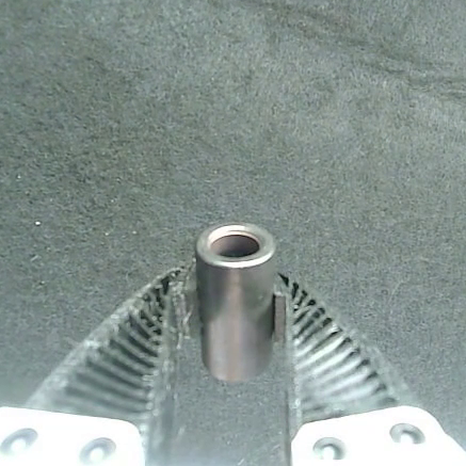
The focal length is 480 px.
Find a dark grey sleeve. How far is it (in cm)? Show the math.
Position in the image: (236, 296)
Opposite edges: (238, 224), (241, 381)
Size in the image = √((241 − 238)² + (381 − 224)²) = 157 px
Physical size ≈ 4.0 cm
Depth = focal length × physical size ÷ size in the image = 480 × 4.0 ÷ 157 = 12.2 cm
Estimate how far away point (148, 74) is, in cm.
17.5
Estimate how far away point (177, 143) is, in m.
0.177
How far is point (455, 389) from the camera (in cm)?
20.5
